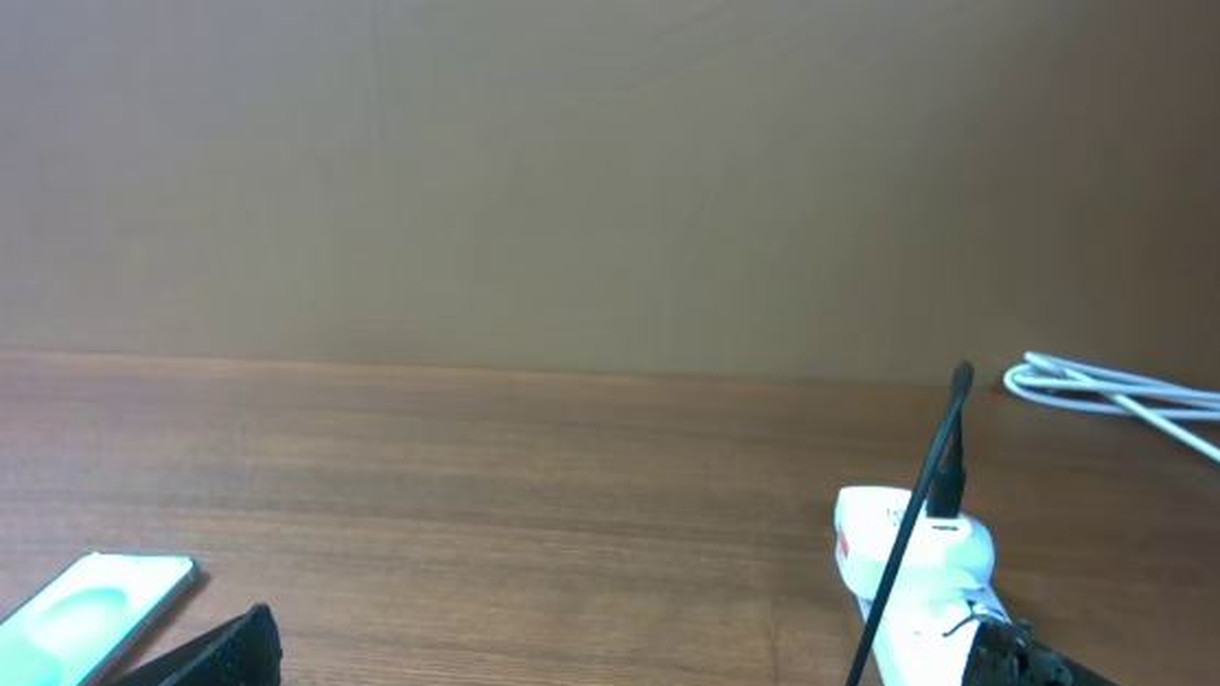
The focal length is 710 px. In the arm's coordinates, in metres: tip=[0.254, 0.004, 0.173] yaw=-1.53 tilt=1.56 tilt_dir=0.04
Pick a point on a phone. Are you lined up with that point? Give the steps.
Phone: at (58, 643)
Going straight down, the gripper lands: below the picture
Offset right in the picture ≈ -0.270 m
Offset up in the picture ≈ 0.183 m
Picture right, in the arm's axes = (cos(yaw), sin(yaw)) = (cos(-1.53), sin(-1.53)) = (0.041, -0.999)
Picture up, in the arm's axes = (-sin(yaw), cos(yaw)) = (0.999, 0.041)
Move = offset right * picture right + offset up * picture up = -0.270 * (0.041, -0.999) + 0.183 * (0.999, 0.041) = (0.172, 0.277) m
Goal = tip + move = (0.254, 0.004) + (0.172, 0.277) = (0.426, 0.281) m
Distance to move = sqrt(0.172^2 + 0.277^2) = 0.326 m
Lined up (within 0.02 m)? 0.326 >= 0.02, so no
